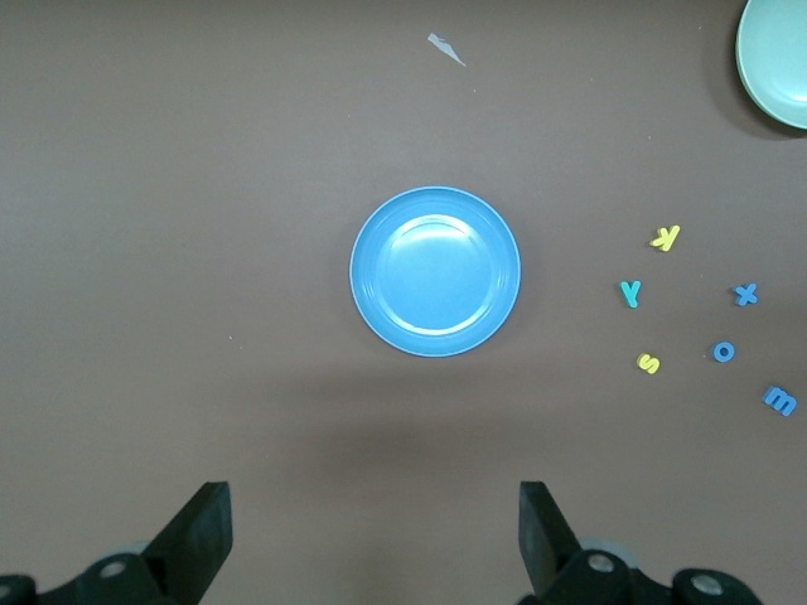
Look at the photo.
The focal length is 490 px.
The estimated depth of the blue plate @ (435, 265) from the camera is 58 cm.
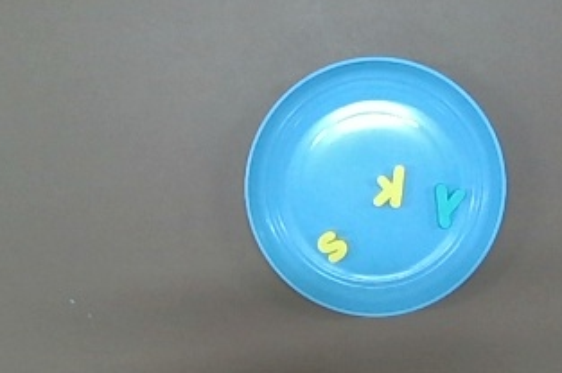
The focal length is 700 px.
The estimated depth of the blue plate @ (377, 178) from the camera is 54 cm.
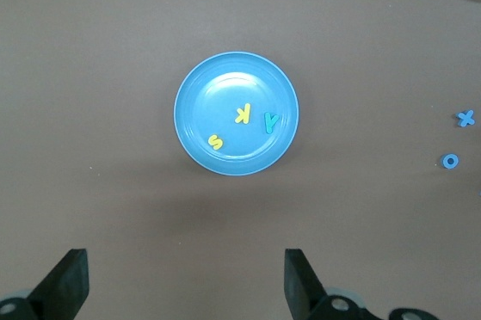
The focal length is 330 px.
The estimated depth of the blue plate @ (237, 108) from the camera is 54 cm.
